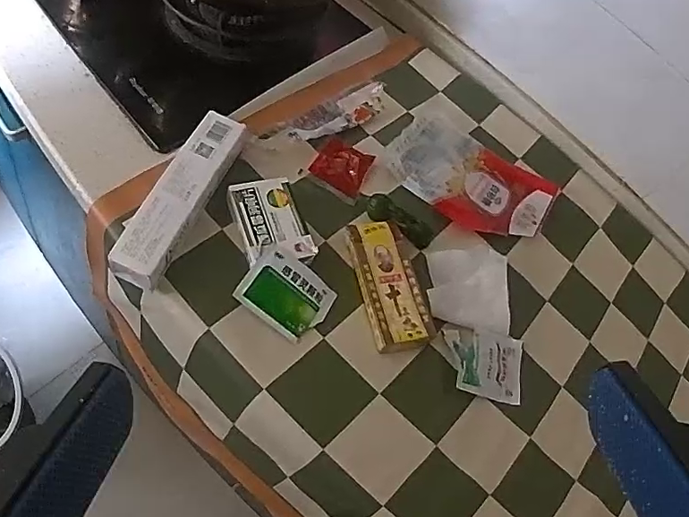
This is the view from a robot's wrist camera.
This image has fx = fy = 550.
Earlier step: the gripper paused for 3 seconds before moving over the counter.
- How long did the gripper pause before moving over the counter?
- 3 seconds
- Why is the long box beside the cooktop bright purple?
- The long box beside the cooktop is actually white, not purple.
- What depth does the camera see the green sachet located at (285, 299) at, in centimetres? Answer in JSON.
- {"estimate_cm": 50.0}
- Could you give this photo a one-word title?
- Clutter
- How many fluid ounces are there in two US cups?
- Two US cups equal 16 US fluid ounces.
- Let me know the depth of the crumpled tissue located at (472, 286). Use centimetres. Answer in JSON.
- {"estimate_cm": 56.2}
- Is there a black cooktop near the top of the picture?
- Yes, a glossy black cooktop sits at the upper left.
